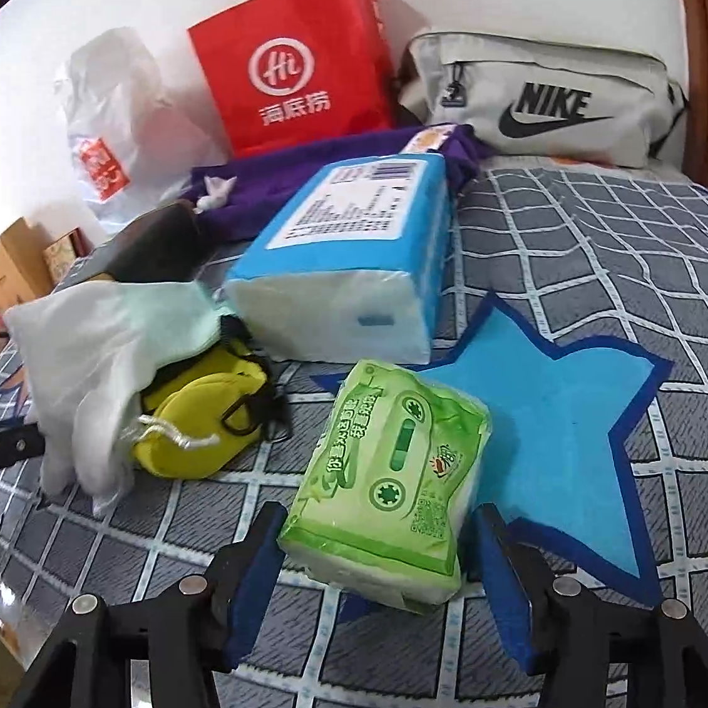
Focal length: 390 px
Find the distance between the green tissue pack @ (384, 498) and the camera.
10.8 centimeters, roughly.
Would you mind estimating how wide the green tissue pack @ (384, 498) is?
My estimate is 4.9 centimeters.
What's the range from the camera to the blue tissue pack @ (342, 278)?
The depth is 14.7 centimeters.
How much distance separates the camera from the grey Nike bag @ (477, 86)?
About 31.5 centimeters from the camera.
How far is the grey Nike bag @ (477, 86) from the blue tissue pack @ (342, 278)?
The distance is about 38.4 centimeters.
